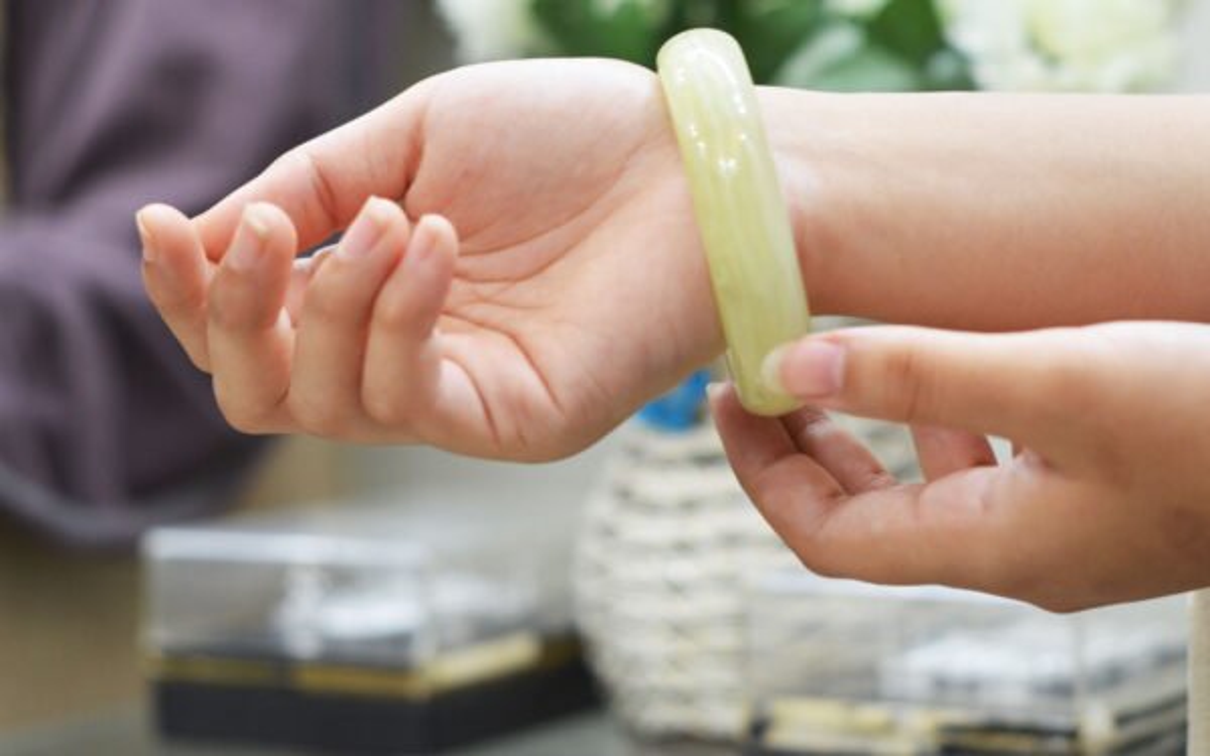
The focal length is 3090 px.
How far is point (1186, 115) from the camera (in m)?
0.689
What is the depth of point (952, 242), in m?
0.682
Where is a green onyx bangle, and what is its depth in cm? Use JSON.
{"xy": [737, 206], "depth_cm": 63.6}
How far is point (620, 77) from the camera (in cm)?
68.6
